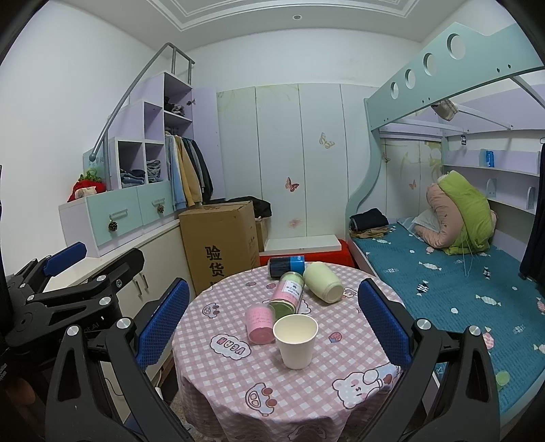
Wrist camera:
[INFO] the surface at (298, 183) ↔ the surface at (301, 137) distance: 0.413 m.
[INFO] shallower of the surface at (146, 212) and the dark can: The dark can.
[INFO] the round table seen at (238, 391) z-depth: 0.258 m.
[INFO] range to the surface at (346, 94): 1.583 m.
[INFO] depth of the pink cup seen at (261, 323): 0.365 m.
